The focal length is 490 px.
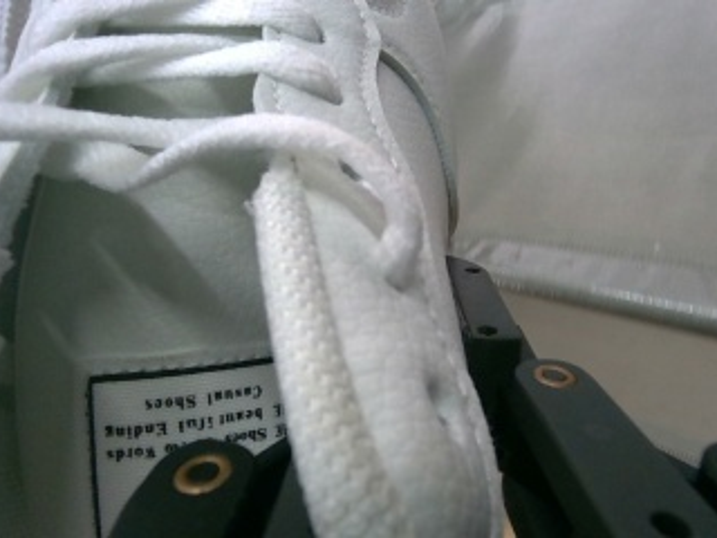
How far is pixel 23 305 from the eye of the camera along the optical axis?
100 millimetres

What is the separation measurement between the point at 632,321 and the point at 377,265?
339 millimetres

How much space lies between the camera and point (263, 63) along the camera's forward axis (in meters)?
0.082

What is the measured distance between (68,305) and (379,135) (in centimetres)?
7.0

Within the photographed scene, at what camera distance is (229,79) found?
8.7 cm

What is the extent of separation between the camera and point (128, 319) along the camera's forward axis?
99mm

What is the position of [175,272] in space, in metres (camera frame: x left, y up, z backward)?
(0.036, -0.001, -0.098)

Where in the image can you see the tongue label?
[191, 431]

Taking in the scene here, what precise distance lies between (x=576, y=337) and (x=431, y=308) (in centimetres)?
33.0

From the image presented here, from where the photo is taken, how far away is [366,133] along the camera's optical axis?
0.264 ft

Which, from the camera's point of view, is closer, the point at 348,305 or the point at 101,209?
the point at 348,305

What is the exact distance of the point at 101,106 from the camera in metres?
0.088

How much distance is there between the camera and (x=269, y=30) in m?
0.088

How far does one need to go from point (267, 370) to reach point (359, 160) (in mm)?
49

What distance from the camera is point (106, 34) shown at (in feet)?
0.296

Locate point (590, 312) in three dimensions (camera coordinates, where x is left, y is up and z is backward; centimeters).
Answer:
(-17.9, -3.4, -36.4)
